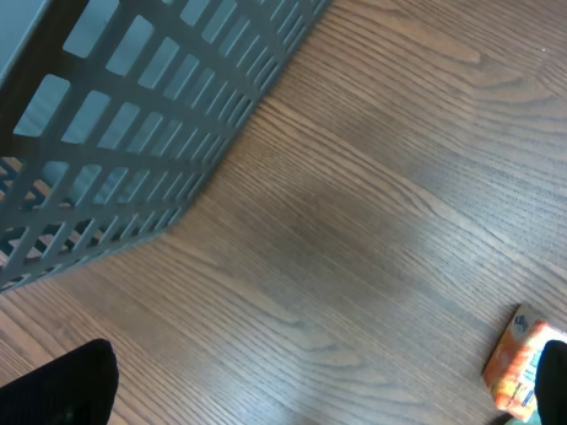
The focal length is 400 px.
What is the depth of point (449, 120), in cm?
34.5
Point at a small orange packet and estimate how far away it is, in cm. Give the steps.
Pixel: (511, 367)
Opposite edges: (498, 408), (547, 323)
Apparent size = √((547 − 498)² + (408 − 323)²) = 98 px
True size ≈ 7.4 cm
Depth = focal length × true size ÷ apparent size = 400 × 7.4 ÷ 98 = 30.2 cm
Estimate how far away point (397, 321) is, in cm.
36.0
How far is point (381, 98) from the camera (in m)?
0.354
